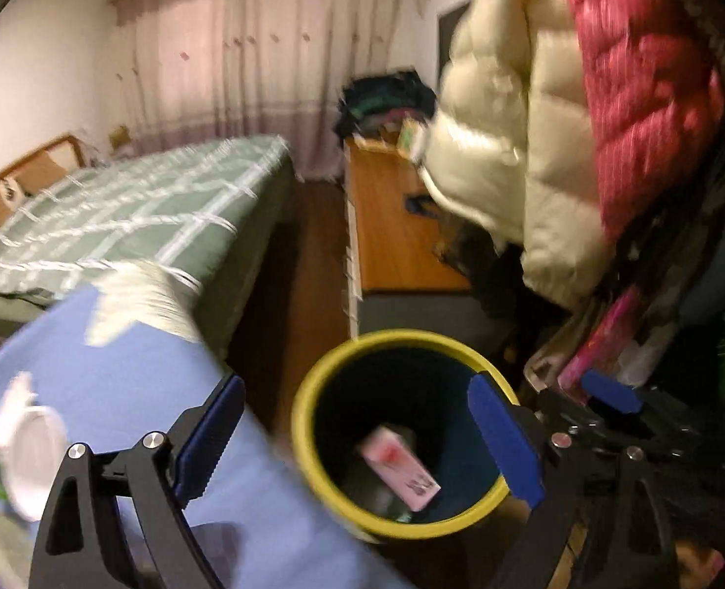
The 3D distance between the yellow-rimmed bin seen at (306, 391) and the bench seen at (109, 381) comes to 8.2in.
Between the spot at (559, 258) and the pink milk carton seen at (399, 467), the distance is 12.3in.
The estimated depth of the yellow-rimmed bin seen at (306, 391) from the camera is 11.5in.
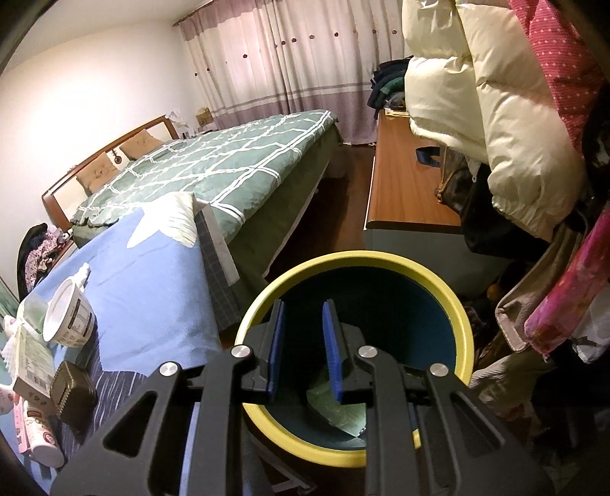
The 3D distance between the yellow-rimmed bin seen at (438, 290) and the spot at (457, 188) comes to 15.1in.
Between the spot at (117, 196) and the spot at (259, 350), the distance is 79.6in.
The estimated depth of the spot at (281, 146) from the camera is 44.8in.
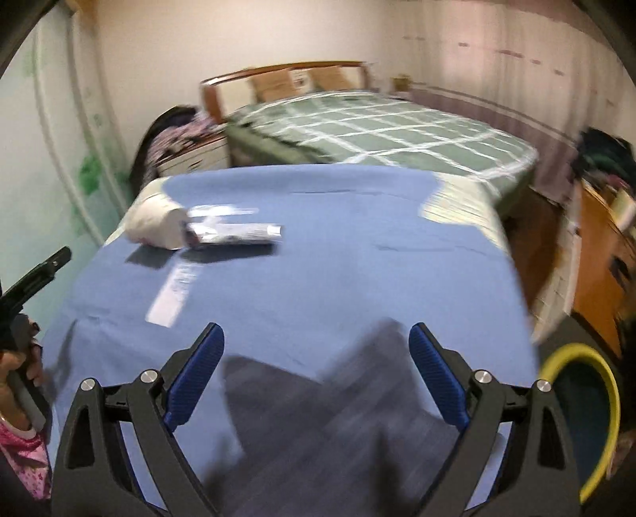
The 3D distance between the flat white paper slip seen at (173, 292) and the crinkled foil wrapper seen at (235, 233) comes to 3.9in.
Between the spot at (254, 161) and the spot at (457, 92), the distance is 101.4in.
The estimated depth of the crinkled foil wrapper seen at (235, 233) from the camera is 10.6in.
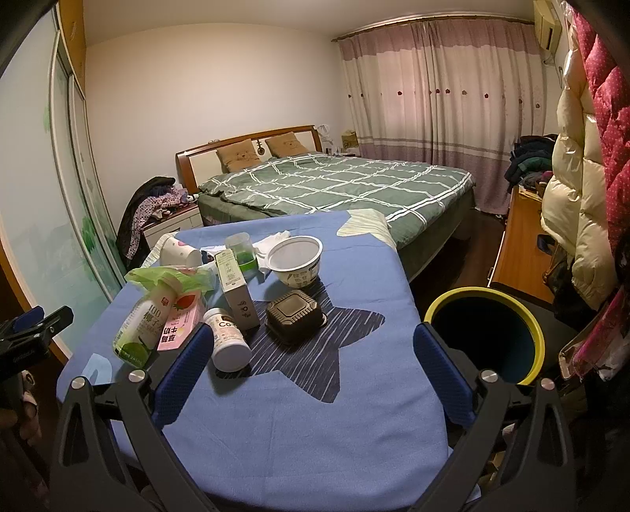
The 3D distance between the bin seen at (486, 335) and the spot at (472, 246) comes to 76.9in.
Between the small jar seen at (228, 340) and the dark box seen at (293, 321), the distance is 3.3in.
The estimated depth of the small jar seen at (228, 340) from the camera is 9.9in.
